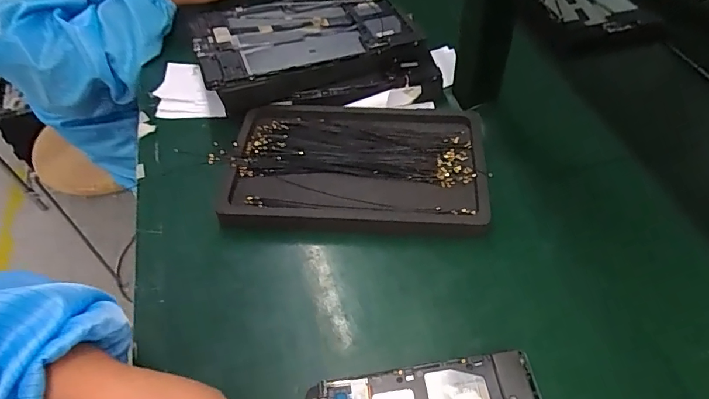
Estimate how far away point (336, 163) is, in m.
0.447
